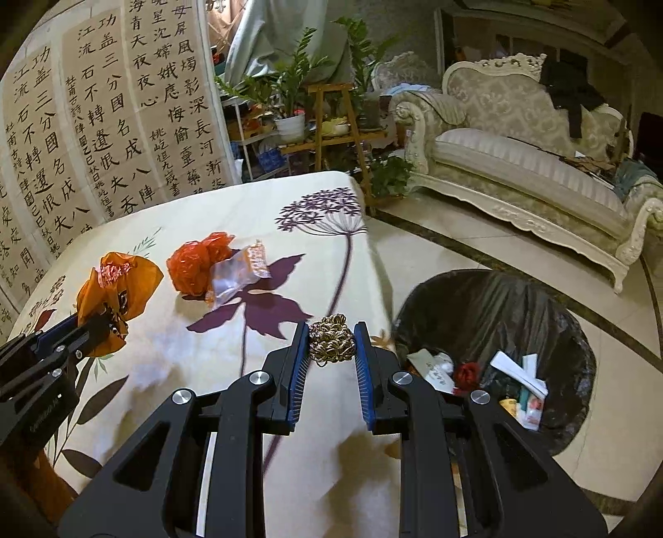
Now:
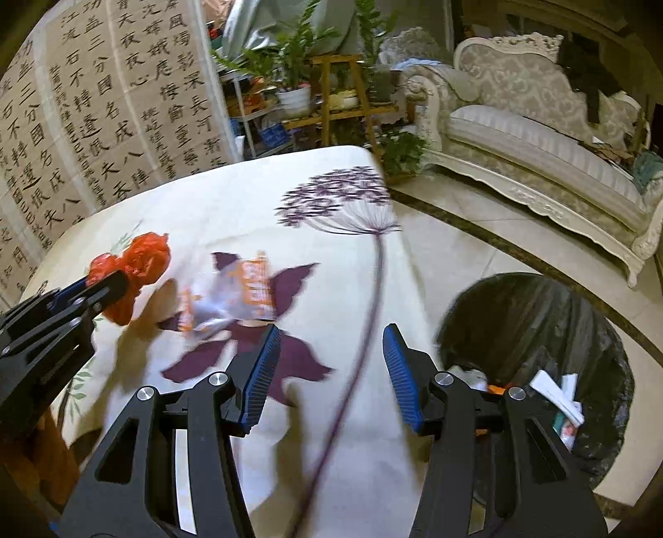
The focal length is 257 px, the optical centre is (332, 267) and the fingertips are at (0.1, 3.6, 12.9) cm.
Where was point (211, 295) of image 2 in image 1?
[225, 273]
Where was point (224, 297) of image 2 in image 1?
[234, 270]
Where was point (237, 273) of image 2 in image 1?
[243, 254]
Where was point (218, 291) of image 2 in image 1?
[229, 266]
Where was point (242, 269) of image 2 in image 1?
[247, 251]
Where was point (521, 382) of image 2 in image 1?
[483, 363]
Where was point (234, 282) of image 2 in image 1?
[241, 259]
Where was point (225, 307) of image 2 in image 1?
[235, 279]
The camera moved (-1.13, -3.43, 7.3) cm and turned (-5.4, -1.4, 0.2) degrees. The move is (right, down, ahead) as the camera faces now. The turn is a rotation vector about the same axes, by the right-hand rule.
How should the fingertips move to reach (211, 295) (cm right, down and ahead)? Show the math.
Same point in image 1: (225, 273)
Lens distortion: small
With the camera's turn undone = (225, 273) rotated by (5.4, 1.4, -0.2) degrees = (232, 249)
Shift in y = 249 − 295 = -46 px
Pixels from centre = 249 − 267 = -18 px
Depth = (focal length × move down − pixels from centre × move ahead) / shift = (257 × (-3.43) − (-18) × 7.3) / (-46) = (-881.51 − (-131.4)) / (-46) = -750.11 / (-46) = 16.3 cm
Right of the camera ≈ -8.4 cm
Down from the camera ≈ 2.0 cm
From the fingertips = (right, down, depth) − fingertips = (-8.4, 2.0, 16.3) − (0.1, 3.6, 12.9) = (-8.5, -1.6, 3.4) cm
Between the fingers? no
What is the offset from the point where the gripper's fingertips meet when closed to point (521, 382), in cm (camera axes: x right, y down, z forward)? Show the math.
Same point in image 1: (483, 363)
Lens distortion: too large to triangulate
Depth ≈ 22.5 cm
Right of the camera ≈ 23.0 cm
Down from the camera ≈ 14.0 cm
From the fingertips = (right, down, depth) − fingertips = (23.0, 14.0, 22.5) − (0.1, 3.6, 12.9) = (22.9, 10.4, 9.6) cm
Between the fingers? no
